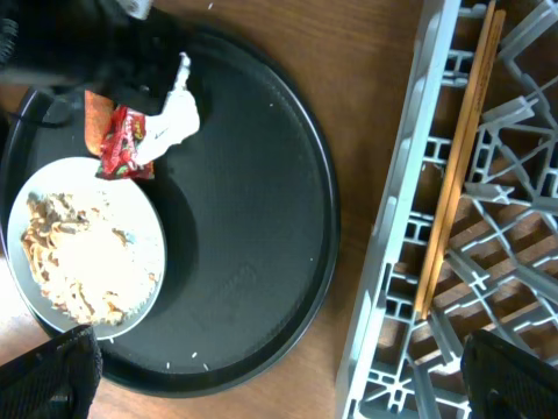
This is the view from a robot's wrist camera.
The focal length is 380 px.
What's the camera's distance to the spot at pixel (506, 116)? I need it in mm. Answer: 237 mm
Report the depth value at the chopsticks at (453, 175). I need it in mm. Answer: 296 mm
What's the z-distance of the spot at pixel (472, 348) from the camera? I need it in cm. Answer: 9.0 cm
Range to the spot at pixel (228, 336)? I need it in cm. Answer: 37.3 cm
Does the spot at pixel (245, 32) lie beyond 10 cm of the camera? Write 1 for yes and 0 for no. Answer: 1
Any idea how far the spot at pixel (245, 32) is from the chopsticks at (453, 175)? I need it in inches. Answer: 8.7 in
